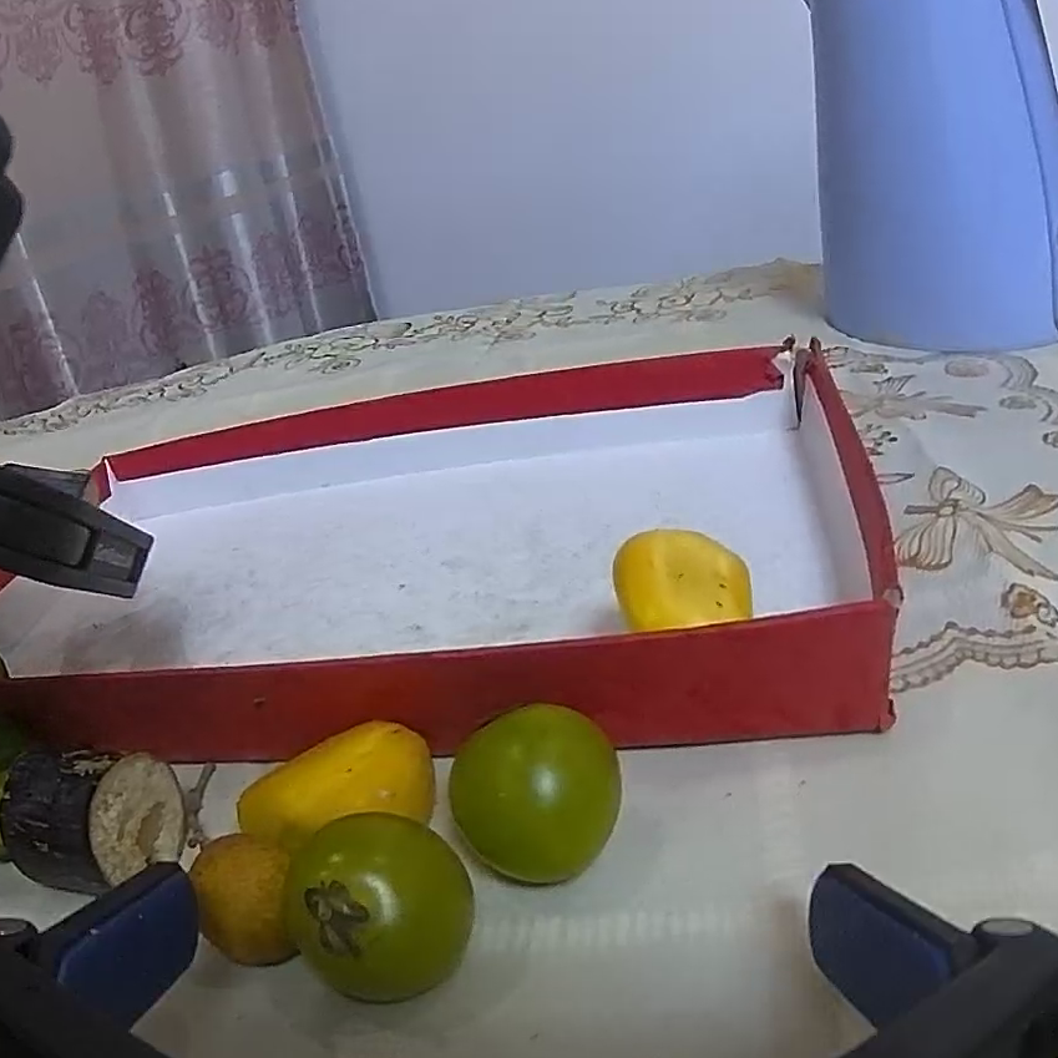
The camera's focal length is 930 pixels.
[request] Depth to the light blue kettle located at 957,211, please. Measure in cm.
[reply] 38.5 cm.
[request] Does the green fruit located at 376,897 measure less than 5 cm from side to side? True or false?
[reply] True.
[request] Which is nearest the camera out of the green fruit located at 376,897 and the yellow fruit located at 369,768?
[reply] The green fruit is closer.
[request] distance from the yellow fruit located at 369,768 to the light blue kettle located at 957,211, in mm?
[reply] About 399 mm, straight-line.
